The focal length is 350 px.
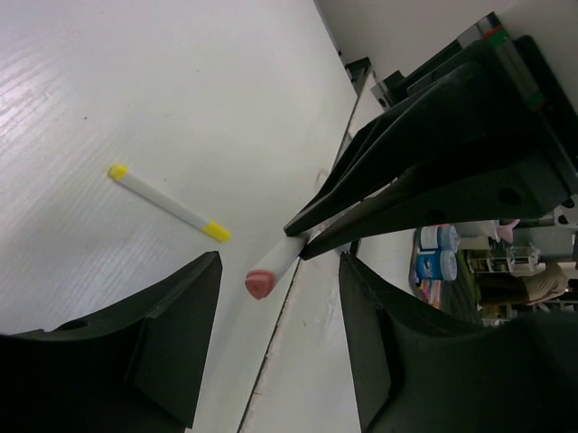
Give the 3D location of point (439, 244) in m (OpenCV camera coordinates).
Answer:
(0.326, 0.062, 0.782)

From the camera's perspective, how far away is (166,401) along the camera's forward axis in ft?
0.29

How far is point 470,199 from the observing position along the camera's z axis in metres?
0.13

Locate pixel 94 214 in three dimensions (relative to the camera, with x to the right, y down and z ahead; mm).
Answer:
(-138, -2, 245)

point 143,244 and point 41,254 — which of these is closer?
point 41,254

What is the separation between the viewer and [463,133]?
120 mm

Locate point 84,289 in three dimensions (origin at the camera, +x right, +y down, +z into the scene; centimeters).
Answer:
(-13.9, 4.8, 23.5)

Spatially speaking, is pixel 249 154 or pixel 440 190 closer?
pixel 440 190

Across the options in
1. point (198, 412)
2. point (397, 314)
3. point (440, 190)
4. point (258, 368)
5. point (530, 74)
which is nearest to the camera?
point (397, 314)

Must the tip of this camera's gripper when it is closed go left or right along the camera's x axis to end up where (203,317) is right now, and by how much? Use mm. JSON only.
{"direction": "left", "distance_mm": 25}

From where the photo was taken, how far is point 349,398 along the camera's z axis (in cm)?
50.4

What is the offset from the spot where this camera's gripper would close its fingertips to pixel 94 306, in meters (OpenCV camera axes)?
(-0.128, 0.042, 0.090)

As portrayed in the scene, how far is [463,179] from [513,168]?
1.8 centimetres

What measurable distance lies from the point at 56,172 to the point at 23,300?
8.1 centimetres

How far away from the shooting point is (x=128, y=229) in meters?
0.27

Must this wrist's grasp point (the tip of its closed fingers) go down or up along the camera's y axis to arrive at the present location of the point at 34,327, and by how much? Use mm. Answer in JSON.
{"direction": "down", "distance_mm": 47}

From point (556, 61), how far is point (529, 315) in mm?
107

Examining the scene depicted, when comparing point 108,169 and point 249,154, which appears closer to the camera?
point 108,169

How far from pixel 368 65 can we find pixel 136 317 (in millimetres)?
734

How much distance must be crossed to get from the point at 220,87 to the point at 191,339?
0.31 metres

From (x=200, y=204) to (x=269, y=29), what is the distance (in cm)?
26.2

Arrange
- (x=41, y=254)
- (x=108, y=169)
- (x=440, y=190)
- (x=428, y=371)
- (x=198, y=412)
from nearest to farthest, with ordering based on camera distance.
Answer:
1. (x=428, y=371)
2. (x=440, y=190)
3. (x=41, y=254)
4. (x=108, y=169)
5. (x=198, y=412)

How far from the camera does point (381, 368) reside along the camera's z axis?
0.08 meters

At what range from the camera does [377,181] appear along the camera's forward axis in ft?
0.51

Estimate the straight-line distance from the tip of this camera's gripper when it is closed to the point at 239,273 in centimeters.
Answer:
21.6

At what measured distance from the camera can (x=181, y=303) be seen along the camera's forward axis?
0.330 feet

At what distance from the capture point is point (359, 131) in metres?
0.21
